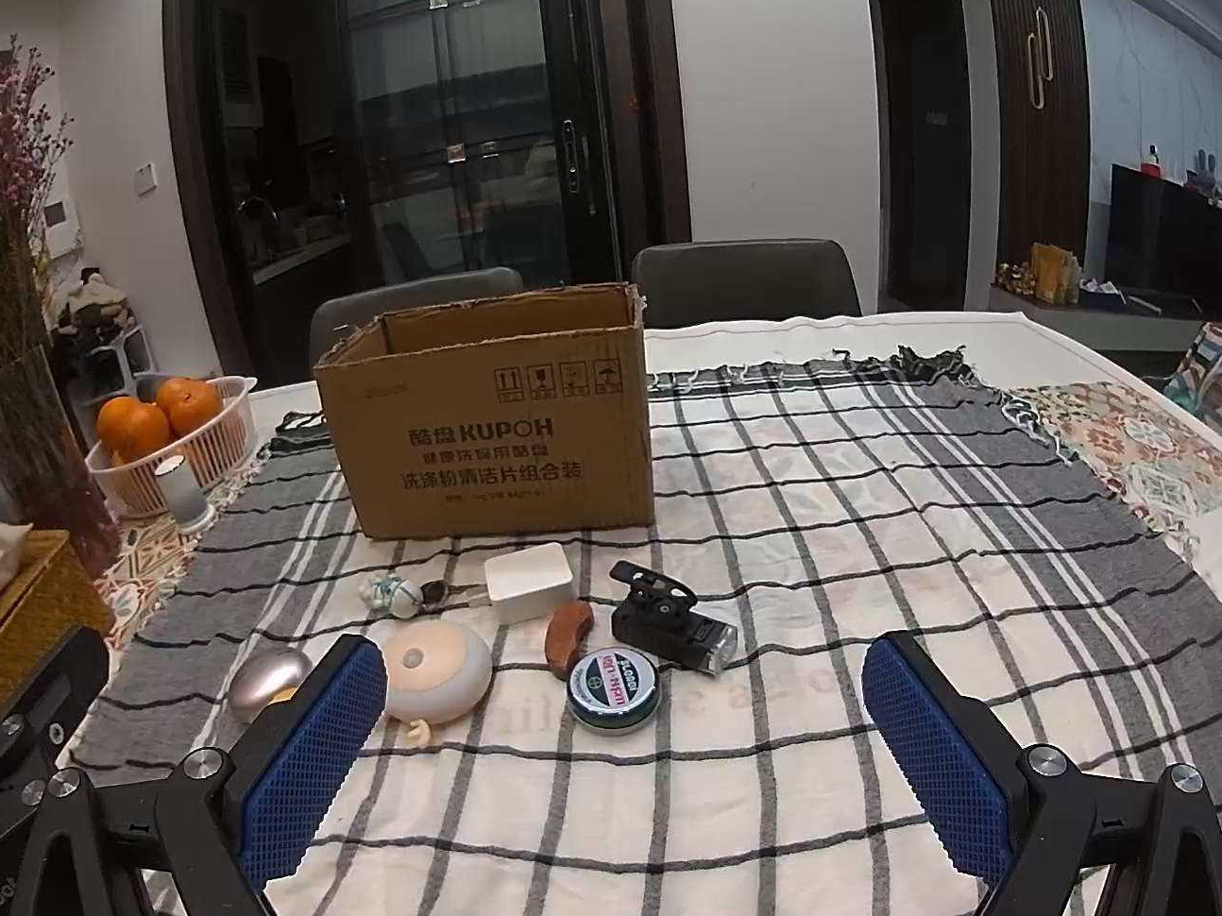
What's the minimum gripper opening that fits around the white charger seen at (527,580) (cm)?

5.5 centimeters

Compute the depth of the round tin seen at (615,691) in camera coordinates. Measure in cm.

28.5 centimeters

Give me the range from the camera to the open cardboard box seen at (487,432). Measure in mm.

388 millimeters

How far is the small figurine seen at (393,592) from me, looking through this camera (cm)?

35.7 centimeters

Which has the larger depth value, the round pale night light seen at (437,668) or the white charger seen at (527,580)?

the white charger

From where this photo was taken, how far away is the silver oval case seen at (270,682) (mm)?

287 millimeters

